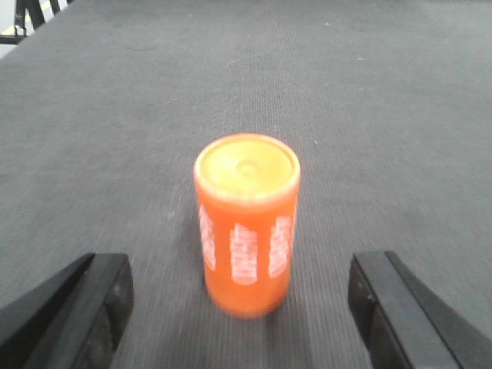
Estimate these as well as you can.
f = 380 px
the upright orange cylinder at 246,223 depth estimate (cm): 14.7
the upright orange cylinder at 246,223 physical width (cm): 4.1
the upright orange cylinder at 246,223 size along longest axis (cm): 8.7
